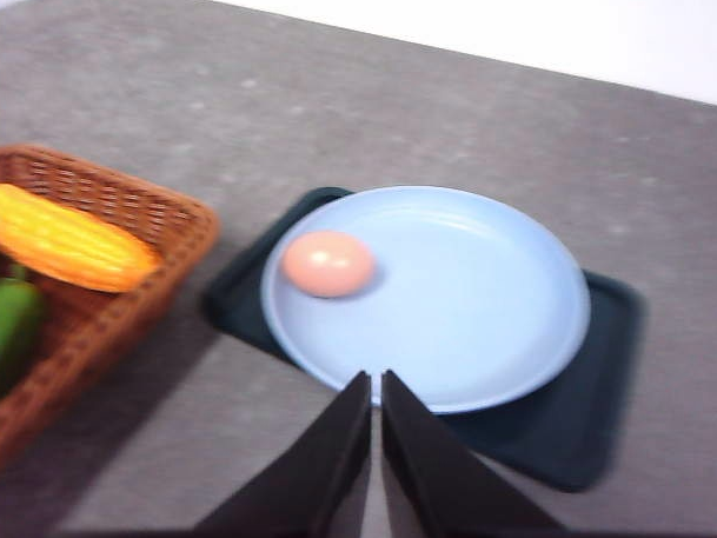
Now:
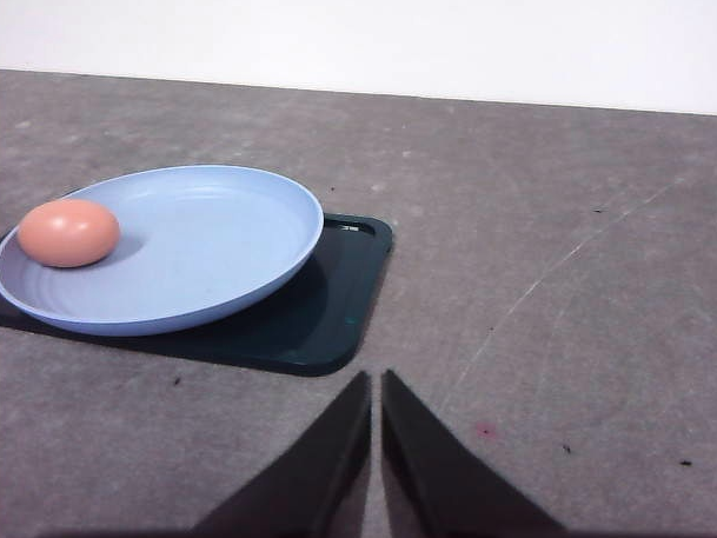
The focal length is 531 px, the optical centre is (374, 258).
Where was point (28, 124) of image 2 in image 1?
[253, 83]
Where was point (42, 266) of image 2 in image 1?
[300, 292]
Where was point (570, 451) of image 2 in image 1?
out of view
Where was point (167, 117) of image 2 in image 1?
[385, 91]
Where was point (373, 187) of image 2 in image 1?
[614, 229]
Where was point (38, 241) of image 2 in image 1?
[302, 272]
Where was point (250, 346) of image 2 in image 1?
[501, 437]
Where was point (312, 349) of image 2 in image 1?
[567, 458]
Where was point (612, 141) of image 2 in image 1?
out of view
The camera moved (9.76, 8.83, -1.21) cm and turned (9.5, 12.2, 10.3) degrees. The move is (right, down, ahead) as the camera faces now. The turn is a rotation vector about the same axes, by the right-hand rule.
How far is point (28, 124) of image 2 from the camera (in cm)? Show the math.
Same point in image 1: (253, 83)
Lens distortion: small
With the camera's turn undone = (253, 83) rotated by (-9.5, -12.2, -10.3) degrees = (110, 202)
Disparity in x = 110 − 28 = 82 px
Pixels from centre = 110 − 374 = -264 px
Depth = (focal length × move right − pixels from centre × move ahead) ÷ disparity = (531 × 9.76 − (-264) × (-1.21)) ÷ 82 = (5182.56 − 319.44) ÷ 82 = 4863.12 ÷ 82 = 59.3 cm
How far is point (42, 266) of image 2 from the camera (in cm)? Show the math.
Same point in image 1: (300, 292)
Lens distortion: small
With the camera's turn undone = (300, 292) rotated by (-9.5, -12.2, -10.3) degrees = (192, 411)
Disparity in x = 192 − 42 = 150 px
Pixels from centre = 192 − 374 = -182 px
Depth = (focal length × move right − pixels from centre × move ahead) ÷ disparity = (531 × 9.76 − (-182) × (-1.21)) ÷ 150 = (5182.56 − 220.22) ÷ 150 = 4962.34 ÷ 150 = 33.1 cm
